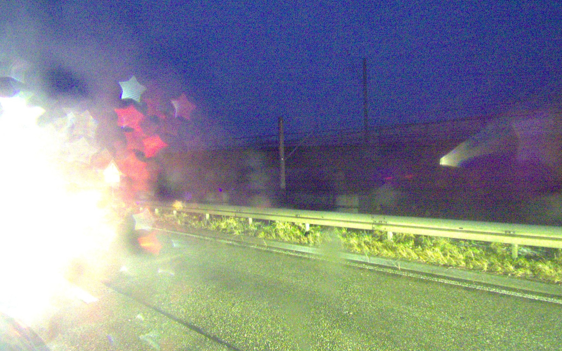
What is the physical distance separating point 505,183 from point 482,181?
121cm

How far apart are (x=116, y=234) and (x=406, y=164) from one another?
15.5m

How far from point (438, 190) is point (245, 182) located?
2158 cm

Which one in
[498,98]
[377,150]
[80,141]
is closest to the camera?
[80,141]

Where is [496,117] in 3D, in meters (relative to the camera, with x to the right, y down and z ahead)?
(13.66, -3.56, 20.28)

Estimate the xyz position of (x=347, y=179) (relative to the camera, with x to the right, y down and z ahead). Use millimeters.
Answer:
(4780, 274, 22934)

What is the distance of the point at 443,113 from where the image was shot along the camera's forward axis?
22.3m

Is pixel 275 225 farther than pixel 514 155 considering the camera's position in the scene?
No

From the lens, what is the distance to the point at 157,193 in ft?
178

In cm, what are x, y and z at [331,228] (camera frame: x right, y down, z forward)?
(129, 131, 814)

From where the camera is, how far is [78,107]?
14.9 meters

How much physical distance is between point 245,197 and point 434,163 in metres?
24.5

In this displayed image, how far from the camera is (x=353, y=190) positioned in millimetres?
22840

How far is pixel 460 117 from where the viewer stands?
70.7 feet

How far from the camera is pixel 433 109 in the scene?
22.6 meters

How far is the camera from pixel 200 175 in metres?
40.6

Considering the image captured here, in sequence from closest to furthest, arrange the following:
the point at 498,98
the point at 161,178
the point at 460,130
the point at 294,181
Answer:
the point at 498,98 → the point at 460,130 → the point at 294,181 → the point at 161,178

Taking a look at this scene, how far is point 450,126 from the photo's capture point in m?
22.2

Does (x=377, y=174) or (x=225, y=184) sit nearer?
(x=377, y=174)

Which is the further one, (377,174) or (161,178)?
(161,178)

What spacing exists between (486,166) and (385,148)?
485cm

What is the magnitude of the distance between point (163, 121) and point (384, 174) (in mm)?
31337

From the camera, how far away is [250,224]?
8630 millimetres
